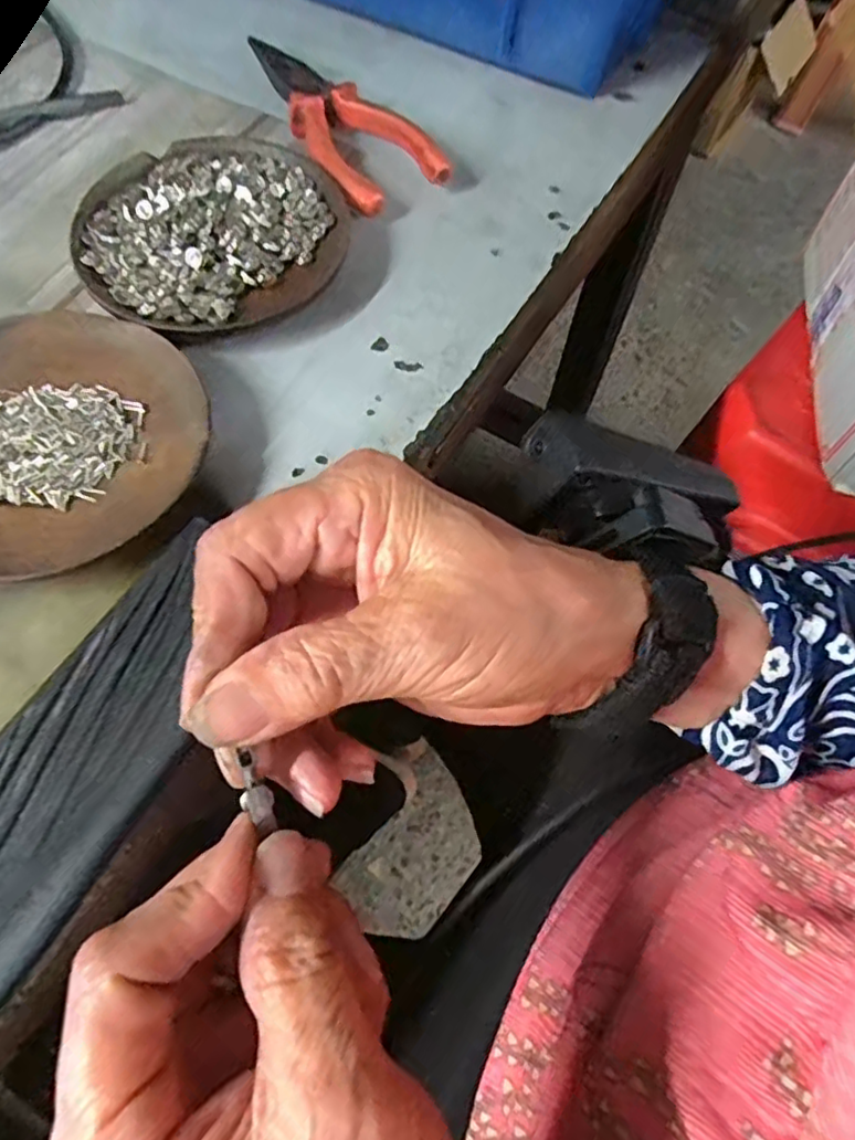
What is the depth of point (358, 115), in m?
0.333
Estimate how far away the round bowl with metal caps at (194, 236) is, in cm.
30.0
